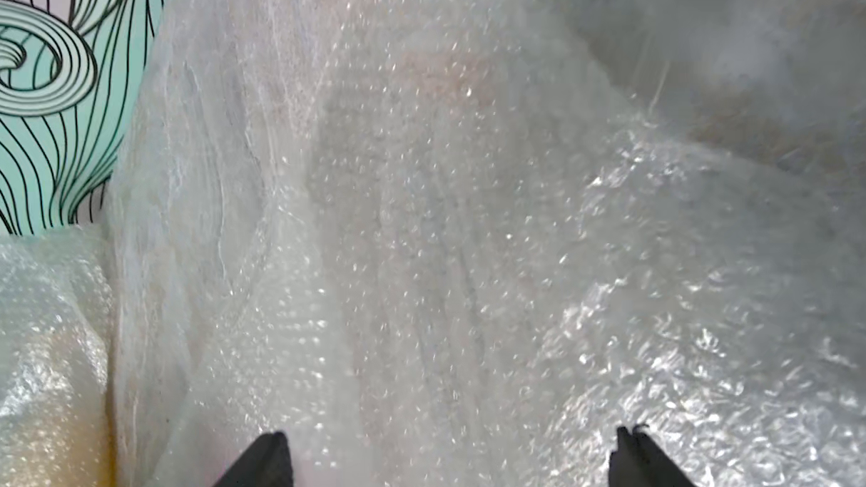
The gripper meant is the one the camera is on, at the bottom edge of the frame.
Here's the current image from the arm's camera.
In this image, how far are the gripper's fingertips from the bubble wrap sheet at 444,264? Roughly is fine. -> 4 in
